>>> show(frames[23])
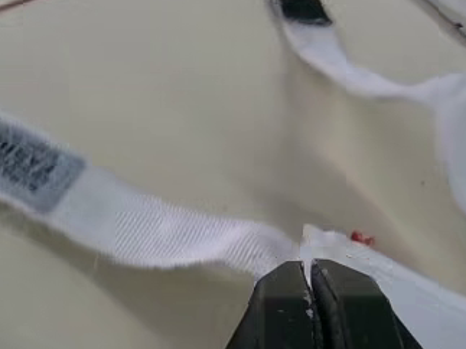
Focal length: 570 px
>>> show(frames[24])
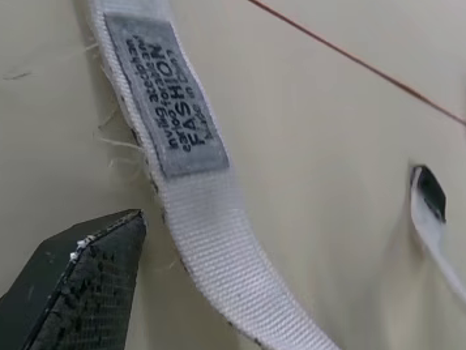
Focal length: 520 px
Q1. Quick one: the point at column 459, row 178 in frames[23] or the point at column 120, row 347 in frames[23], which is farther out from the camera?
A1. The point at column 459, row 178 in frames[23].

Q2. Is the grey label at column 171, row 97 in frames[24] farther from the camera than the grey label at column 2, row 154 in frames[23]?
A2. No.

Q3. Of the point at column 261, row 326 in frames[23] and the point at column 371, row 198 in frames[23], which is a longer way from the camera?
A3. The point at column 371, row 198 in frames[23].

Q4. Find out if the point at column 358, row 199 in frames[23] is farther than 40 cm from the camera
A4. No.

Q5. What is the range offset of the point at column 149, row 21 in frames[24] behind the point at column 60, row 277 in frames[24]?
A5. 5.2 cm.

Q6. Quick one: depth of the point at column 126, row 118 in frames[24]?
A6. 10.9 cm.

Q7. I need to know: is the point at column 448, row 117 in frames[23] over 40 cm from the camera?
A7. No.

